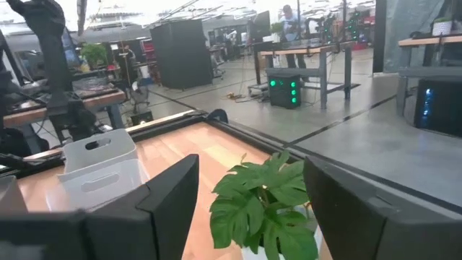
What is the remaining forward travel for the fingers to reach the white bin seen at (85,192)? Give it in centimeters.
23.5 centimeters

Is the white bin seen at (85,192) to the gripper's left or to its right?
Left

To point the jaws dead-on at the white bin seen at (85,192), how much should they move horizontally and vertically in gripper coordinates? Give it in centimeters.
25.8 centimeters left and 18.2 centimeters down

